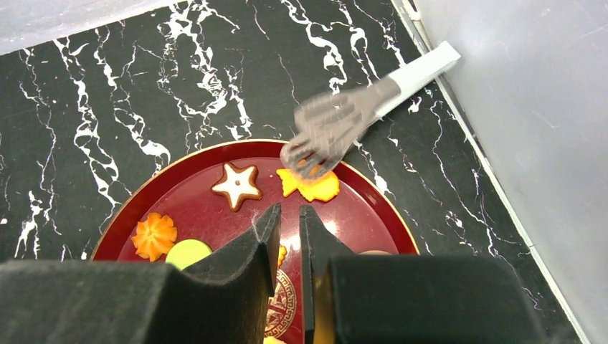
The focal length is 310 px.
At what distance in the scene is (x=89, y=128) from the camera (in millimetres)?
331

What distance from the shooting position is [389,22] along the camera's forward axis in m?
0.372

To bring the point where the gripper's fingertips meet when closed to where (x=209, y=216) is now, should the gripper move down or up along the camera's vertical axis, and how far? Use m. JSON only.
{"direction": "down", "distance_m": 0.022}

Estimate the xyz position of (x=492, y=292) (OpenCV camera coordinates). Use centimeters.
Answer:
(1.9, 1.2, 3.2)

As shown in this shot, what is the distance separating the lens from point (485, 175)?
0.324 metres

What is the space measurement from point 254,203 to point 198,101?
13.3 cm

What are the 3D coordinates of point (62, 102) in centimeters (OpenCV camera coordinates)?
(-26.7, -8.0, 33.9)

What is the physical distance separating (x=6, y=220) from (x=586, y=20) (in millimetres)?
524

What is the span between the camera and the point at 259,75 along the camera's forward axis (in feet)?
1.150

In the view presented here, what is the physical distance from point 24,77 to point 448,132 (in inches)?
18.76

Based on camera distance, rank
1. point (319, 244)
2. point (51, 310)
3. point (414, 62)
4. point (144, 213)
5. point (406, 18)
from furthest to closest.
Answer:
point (406, 18)
point (414, 62)
point (144, 213)
point (319, 244)
point (51, 310)

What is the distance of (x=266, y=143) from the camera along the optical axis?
0.304 meters

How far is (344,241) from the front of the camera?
0.984 feet

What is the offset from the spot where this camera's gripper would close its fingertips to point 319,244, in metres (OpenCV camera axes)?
(0.012, 0.003, -0.056)

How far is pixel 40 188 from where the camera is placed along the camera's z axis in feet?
1.028

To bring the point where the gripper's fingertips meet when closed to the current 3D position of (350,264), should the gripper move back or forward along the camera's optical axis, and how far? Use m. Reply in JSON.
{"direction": "back", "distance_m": 0.116}

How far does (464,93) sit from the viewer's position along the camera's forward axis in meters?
0.369

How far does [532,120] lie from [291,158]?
228mm

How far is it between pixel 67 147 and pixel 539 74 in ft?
1.513

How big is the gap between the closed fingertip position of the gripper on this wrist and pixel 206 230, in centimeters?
17.9

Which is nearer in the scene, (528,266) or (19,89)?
(528,266)

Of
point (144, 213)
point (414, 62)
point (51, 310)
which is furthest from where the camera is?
point (414, 62)

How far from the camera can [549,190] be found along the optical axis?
29.3cm

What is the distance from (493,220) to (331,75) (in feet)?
0.751

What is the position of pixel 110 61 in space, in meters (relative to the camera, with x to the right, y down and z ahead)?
(-0.222, -0.131, 0.353)

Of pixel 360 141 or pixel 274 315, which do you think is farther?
pixel 360 141

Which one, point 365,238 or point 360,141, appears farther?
point 360,141
